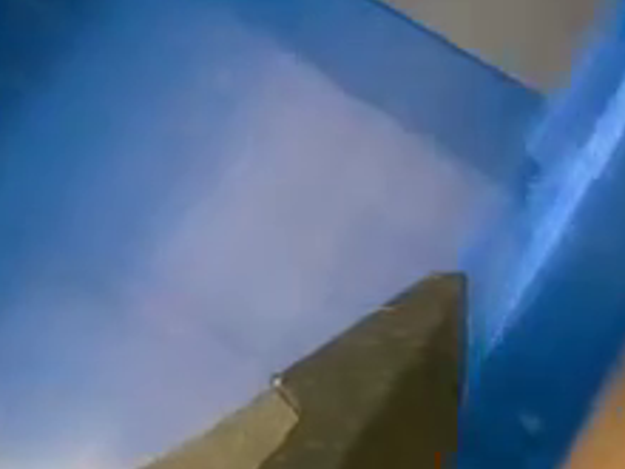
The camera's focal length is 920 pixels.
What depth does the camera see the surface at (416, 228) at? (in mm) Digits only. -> 279
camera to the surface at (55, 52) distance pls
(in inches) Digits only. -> 12.3
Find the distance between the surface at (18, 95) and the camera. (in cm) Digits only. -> 31.3
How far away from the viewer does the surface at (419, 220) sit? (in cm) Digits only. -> 27.9
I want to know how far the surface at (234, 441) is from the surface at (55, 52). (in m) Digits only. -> 0.266
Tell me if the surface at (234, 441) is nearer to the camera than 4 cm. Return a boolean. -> False
